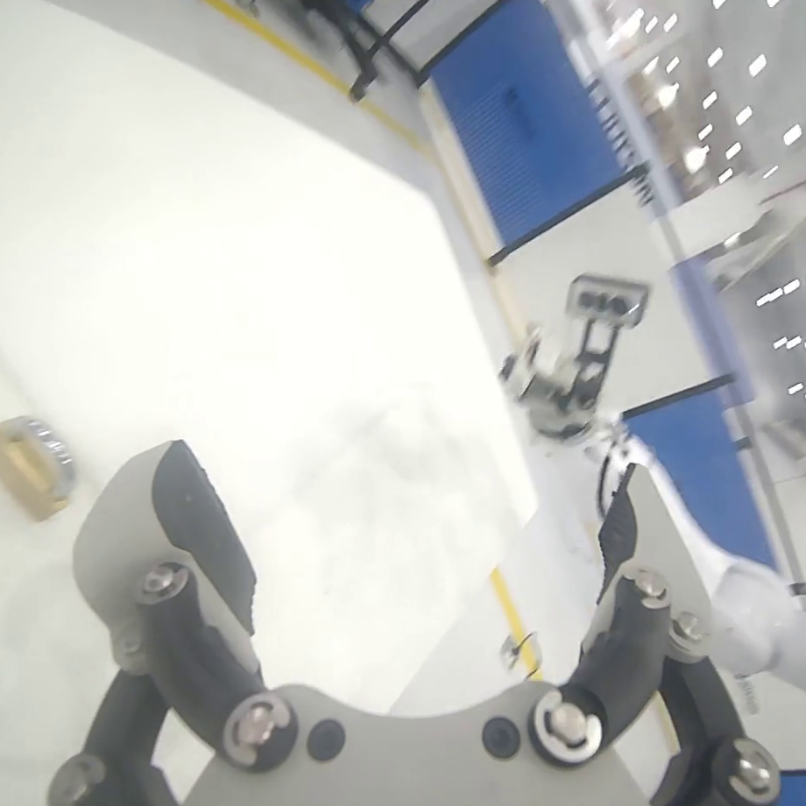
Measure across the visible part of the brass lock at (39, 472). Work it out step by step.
True size ≈ 4.8 cm
Opposite edges: (4, 421), (64, 507)
Apparent size = √((64 − 4)² + (507 − 421)²) = 105 px
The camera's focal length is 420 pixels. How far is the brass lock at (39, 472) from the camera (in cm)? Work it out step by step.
Distance = focal length × true size ÷ apparent size = 420 × 4.8 ÷ 105 = 19.2 cm
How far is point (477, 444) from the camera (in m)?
0.632
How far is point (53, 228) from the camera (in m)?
0.234
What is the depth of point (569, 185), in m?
2.725
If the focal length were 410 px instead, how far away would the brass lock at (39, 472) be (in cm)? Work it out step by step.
Distance = focal length × true size ÷ apparent size = 410 × 4.8 ÷ 105 = 18.7 cm
